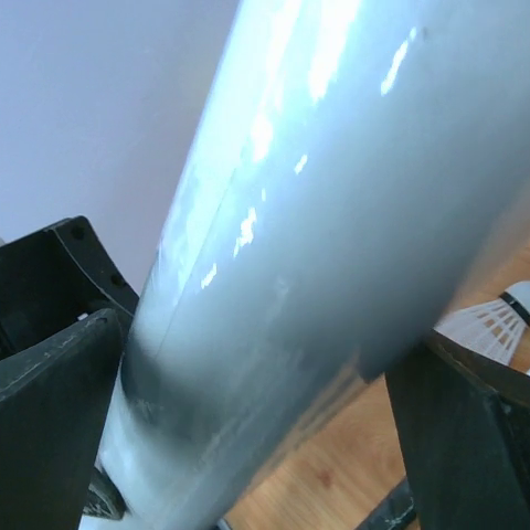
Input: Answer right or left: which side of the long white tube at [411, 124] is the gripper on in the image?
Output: left
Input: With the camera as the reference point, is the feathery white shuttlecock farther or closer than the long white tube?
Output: farther
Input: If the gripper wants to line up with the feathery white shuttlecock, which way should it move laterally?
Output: right
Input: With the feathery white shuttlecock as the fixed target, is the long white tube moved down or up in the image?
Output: down
